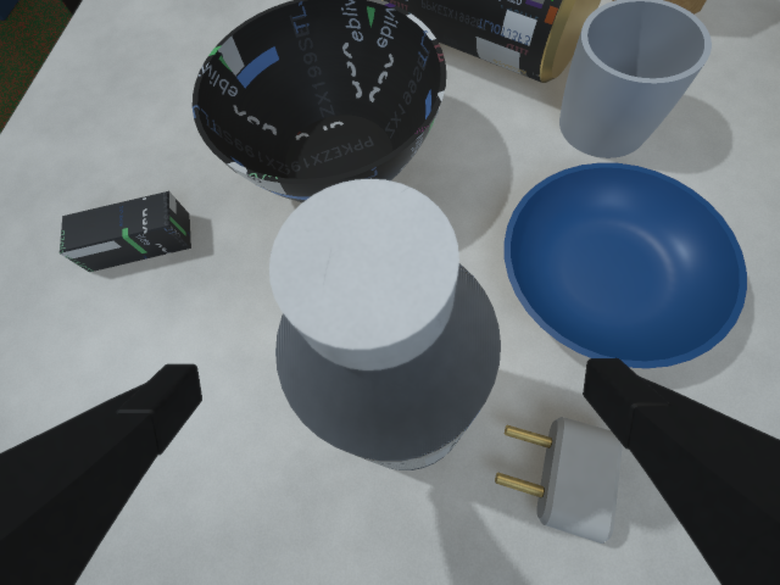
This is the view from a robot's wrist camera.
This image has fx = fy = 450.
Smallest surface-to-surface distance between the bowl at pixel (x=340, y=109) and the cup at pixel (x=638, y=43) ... 0.06 m
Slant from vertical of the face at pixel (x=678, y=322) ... 53°
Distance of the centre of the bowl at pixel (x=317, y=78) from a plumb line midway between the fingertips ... 0.15 m
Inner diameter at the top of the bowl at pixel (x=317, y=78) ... 0.11 m
